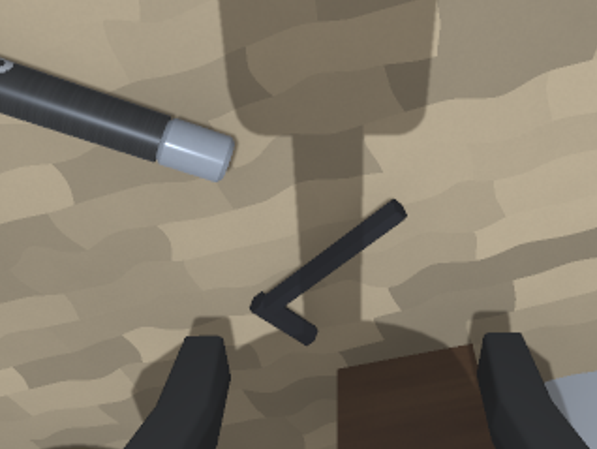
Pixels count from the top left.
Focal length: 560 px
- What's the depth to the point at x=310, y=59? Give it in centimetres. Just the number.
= 10.5
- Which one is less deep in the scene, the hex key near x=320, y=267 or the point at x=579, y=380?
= hex key near x=320, y=267
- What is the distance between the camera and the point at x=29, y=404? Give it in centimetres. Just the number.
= 18.4
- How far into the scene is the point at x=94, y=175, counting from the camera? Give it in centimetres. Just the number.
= 12.6
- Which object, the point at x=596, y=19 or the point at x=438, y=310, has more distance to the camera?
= point at x=438, y=310
